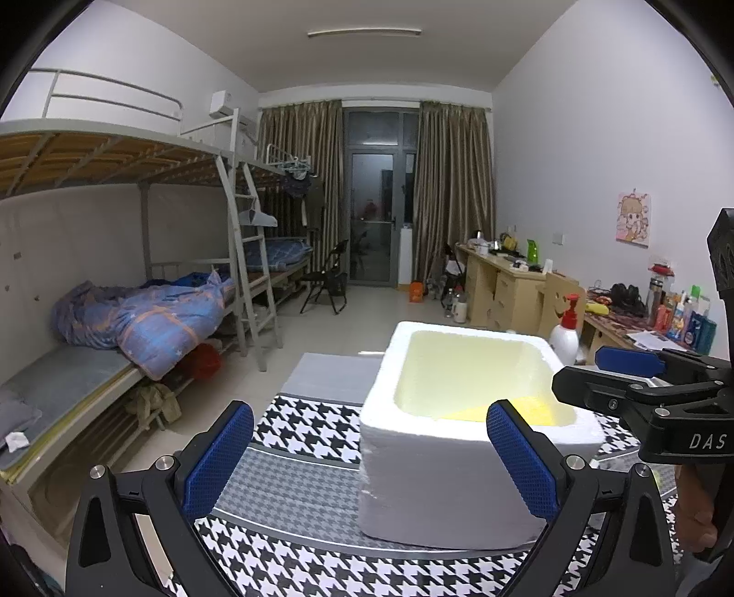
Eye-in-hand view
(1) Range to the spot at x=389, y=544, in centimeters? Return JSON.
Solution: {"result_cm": 20.9}
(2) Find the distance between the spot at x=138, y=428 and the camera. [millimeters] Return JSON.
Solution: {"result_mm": 1019}
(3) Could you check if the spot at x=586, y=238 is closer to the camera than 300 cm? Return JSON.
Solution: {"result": true}
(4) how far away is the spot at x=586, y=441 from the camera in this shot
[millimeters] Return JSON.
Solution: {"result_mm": 130}
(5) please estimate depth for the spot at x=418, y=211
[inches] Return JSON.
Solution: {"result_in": 139.8}
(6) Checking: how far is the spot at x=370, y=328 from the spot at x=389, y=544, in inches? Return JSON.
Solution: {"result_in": 96.6}
